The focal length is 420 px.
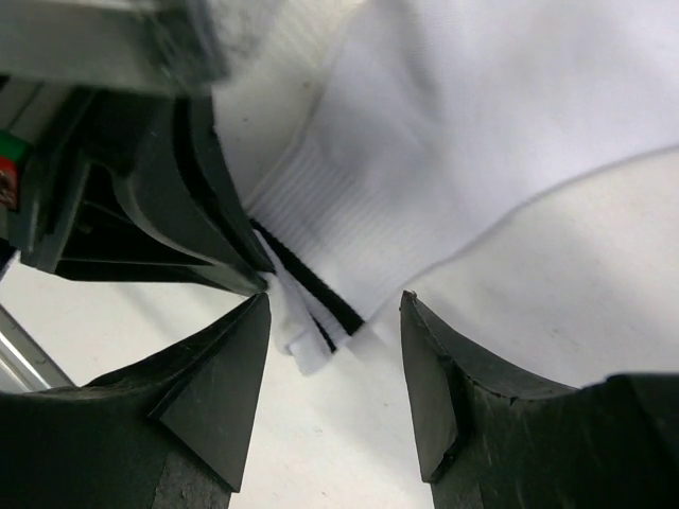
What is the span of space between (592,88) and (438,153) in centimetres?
5.7

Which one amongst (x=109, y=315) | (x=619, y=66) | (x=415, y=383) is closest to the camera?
(x=415, y=383)

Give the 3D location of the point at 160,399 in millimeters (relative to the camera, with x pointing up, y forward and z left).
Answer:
(-23, 66, 30)

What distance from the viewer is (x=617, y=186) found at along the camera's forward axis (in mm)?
154

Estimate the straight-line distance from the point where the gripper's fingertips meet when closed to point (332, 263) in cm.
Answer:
4.6

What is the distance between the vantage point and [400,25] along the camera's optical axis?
0.159m

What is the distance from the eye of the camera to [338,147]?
0.584 ft

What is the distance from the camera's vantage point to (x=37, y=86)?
0.068 m

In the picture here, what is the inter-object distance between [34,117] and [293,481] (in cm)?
23.2

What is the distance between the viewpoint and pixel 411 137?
170 millimetres

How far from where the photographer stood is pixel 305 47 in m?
0.169

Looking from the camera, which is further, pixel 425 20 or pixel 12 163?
pixel 425 20

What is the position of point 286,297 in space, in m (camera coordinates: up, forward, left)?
(-0.020, 0.182, 0.027)

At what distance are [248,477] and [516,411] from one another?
0.804 feet

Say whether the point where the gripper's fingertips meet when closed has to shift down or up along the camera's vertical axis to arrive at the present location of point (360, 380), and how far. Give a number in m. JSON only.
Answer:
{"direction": "down", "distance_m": 0.045}

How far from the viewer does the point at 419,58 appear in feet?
0.527

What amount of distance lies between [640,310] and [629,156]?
2.46 inches

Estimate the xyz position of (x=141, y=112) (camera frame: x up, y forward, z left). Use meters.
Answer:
(0.026, 0.078, 0.039)

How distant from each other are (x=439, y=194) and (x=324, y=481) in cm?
17.3

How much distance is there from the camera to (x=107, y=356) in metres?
0.247

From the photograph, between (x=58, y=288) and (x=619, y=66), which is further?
(x=58, y=288)

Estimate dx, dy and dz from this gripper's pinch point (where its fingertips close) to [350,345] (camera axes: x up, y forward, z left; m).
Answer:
(-0.027, 0.054, -0.007)

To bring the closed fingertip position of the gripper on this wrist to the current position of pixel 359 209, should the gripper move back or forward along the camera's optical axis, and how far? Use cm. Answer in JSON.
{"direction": "forward", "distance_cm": 3.4}

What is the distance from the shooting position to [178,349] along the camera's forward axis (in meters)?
0.095

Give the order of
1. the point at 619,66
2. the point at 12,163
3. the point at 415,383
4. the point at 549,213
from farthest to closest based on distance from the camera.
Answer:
1. the point at 549,213
2. the point at 619,66
3. the point at 415,383
4. the point at 12,163

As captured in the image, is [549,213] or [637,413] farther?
[549,213]
